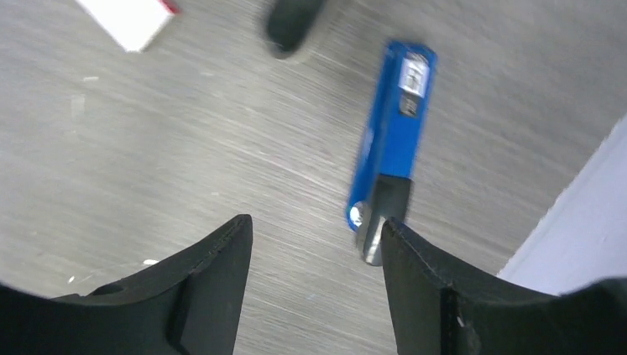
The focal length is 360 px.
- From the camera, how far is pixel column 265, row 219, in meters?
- 0.310 meters
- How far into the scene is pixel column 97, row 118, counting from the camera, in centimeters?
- 28.1 centimeters
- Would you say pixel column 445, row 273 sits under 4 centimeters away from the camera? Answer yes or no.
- no
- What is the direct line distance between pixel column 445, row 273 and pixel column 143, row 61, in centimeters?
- 25.8 centimeters
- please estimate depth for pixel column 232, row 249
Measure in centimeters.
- 11.8 centimeters
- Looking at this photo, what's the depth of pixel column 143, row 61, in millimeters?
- 263 millimeters
